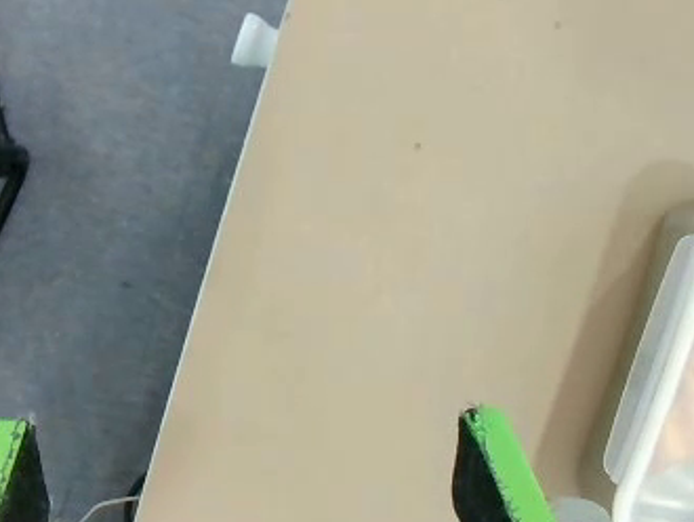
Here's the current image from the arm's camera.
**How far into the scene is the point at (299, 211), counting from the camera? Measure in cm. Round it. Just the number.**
34

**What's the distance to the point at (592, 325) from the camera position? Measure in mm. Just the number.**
380

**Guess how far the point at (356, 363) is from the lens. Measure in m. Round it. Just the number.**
0.36

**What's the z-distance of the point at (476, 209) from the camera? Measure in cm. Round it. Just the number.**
36

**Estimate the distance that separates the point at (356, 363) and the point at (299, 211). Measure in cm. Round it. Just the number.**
8

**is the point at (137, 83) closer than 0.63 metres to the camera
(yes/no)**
No.

